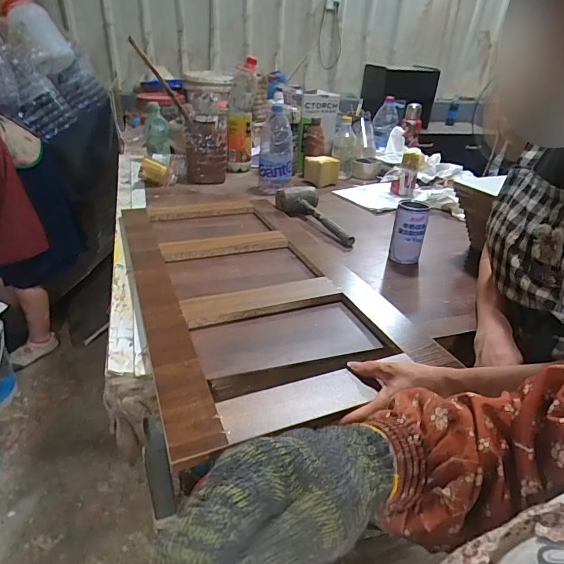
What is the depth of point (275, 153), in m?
1.106
